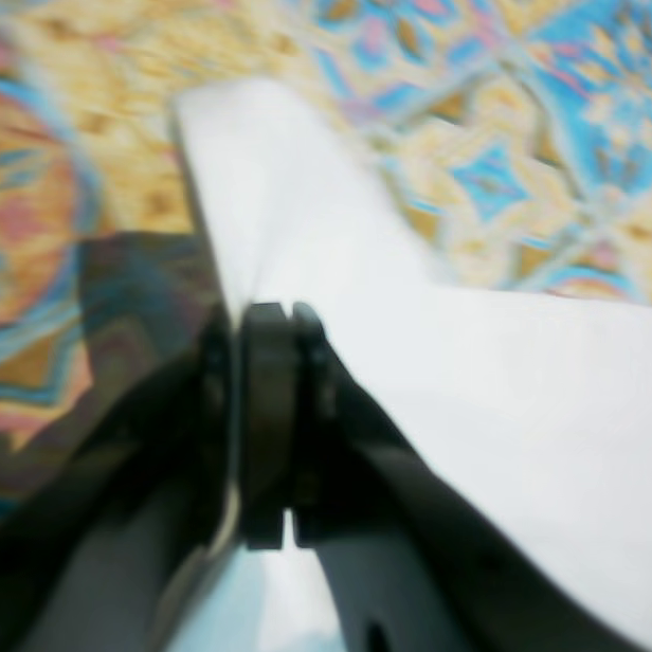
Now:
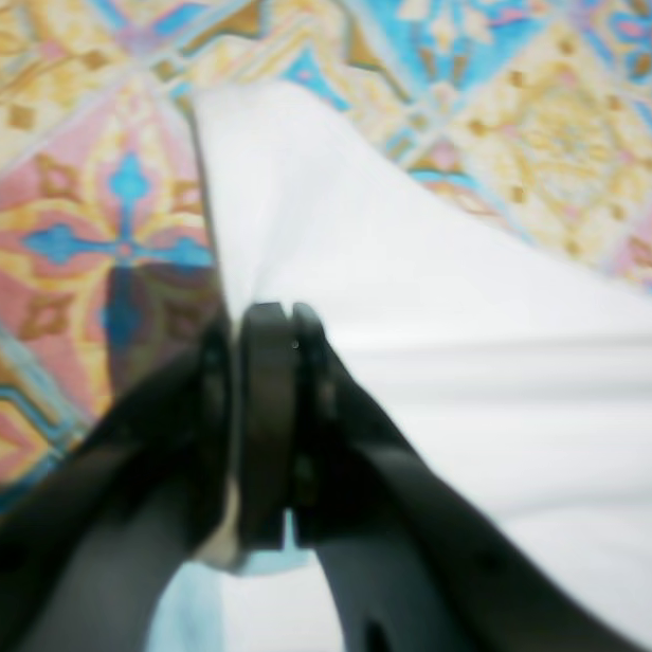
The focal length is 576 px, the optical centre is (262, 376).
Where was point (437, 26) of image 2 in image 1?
[615, 132]
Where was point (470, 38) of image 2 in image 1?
[642, 146]
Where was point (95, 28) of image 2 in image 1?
[325, 96]
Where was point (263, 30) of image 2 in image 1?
[466, 117]
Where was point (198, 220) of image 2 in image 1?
hidden
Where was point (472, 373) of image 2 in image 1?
[619, 470]
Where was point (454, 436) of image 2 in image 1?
[595, 528]
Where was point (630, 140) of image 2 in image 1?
out of view
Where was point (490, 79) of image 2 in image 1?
out of view
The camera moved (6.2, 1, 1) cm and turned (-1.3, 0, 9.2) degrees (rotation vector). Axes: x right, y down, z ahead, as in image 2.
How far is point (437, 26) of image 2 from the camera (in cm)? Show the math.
Same point in image 1: (615, 132)
Lens distortion: small
With the camera's turn undone = (615, 132) rotated by (1.3, 0, -9.2) degrees = (574, 62)
Shift in x = 574 - 437 = 137 px
Pixels from centre = 574 - 262 = 312 px
Depth = (focal length * move right - pixels from centre * move ahead) / shift = (576 * 6.2 - 312 * 1) / 137 = (3571.2 - 312) / 137 = 3259.2 / 137 = 23.8 cm
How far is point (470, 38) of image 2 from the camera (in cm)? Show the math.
Same point in image 1: (642, 146)
Lens distortion: small
With the camera's turn undone = (642, 146) rotated by (1.3, 0, -9.2) degrees = (603, 72)
Shift in x = 603 - 470 = 133 px
Pixels from centre = 603 - 262 = 341 px
Depth = (focal length * move right - pixels from centre * move ahead) / shift = (576 * 6.2 - 341 * 1) / 133 = (3571.2 - 341) / 133 = 3230.2 / 133 = 24.3 cm
